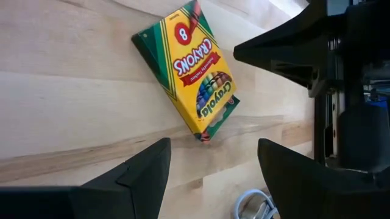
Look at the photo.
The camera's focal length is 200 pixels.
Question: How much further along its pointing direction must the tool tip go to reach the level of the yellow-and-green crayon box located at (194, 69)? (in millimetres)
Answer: 75 millimetres

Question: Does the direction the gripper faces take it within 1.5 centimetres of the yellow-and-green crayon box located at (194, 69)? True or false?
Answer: False

